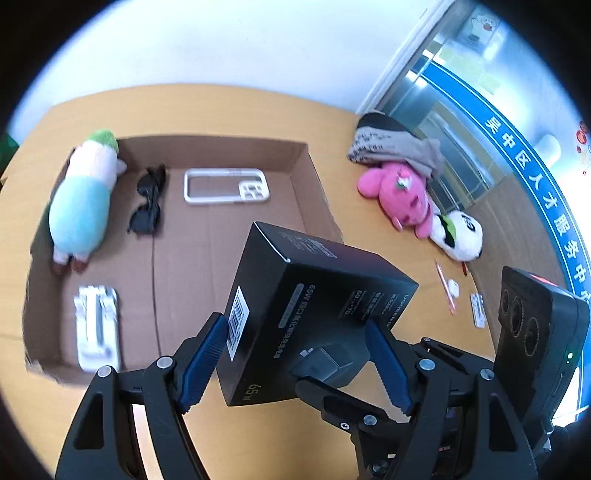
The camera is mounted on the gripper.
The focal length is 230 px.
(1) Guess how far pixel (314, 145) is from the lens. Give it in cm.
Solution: Approx. 57.6 cm.
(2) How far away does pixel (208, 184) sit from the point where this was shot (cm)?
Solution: Approx. 36.5 cm.
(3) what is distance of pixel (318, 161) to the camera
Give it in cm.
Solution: Approx. 53.9 cm.
